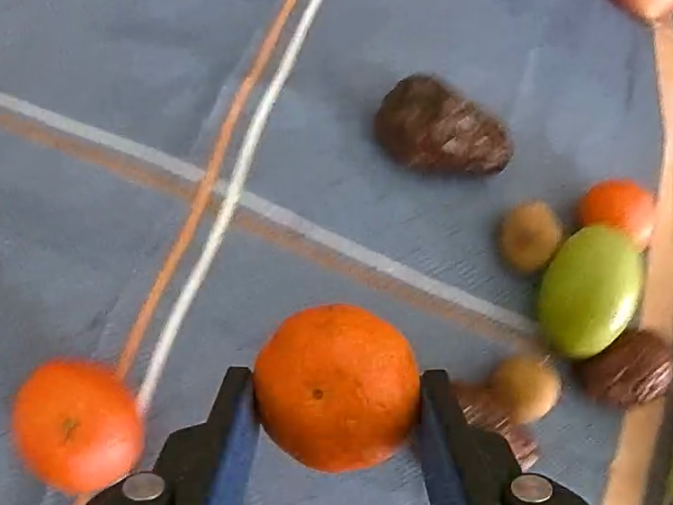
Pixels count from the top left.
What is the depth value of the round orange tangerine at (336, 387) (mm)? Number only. 101
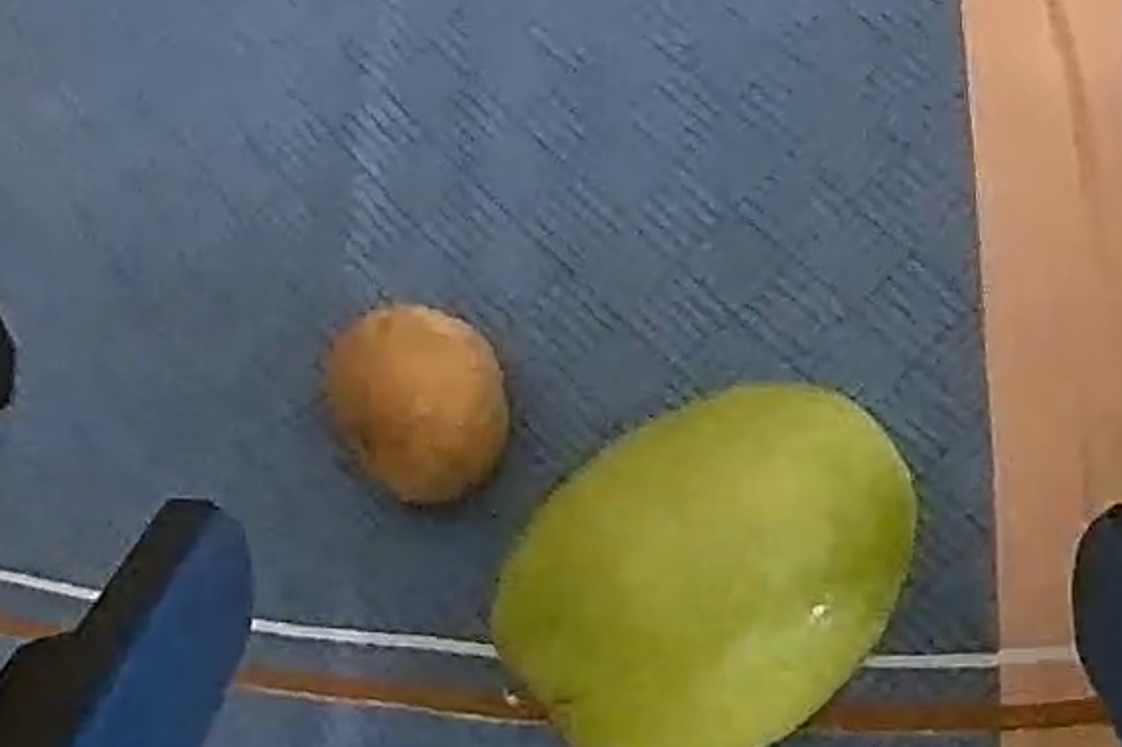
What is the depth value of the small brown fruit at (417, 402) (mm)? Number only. 149
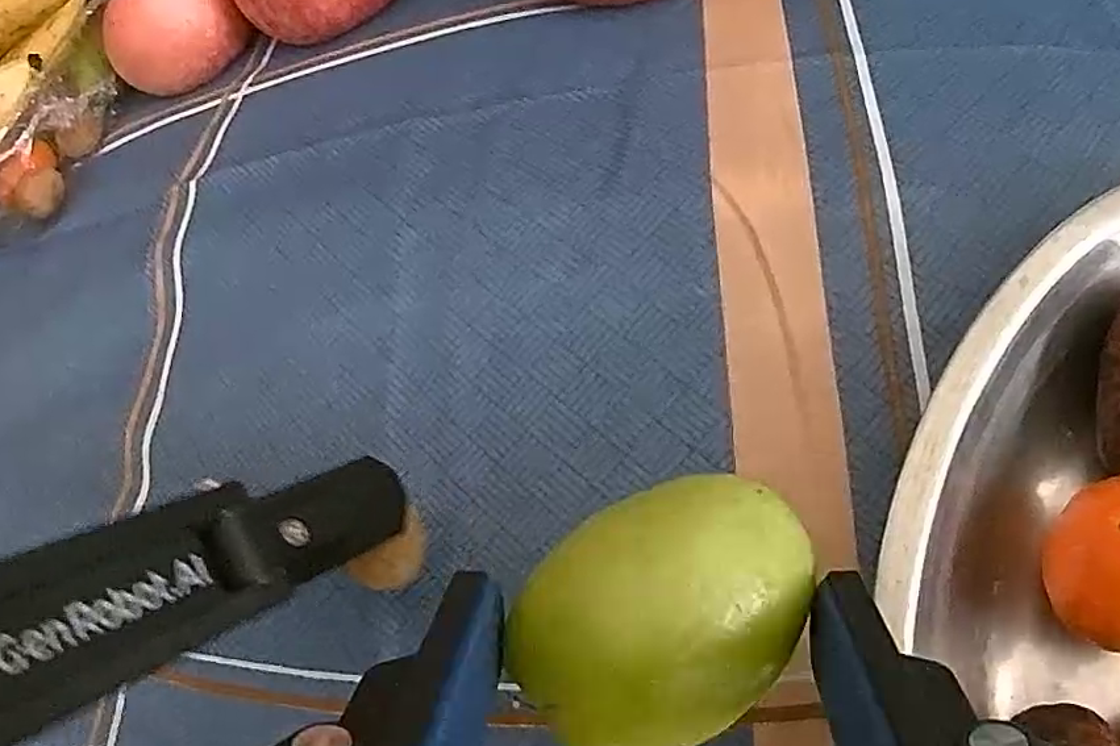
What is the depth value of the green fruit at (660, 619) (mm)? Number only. 105
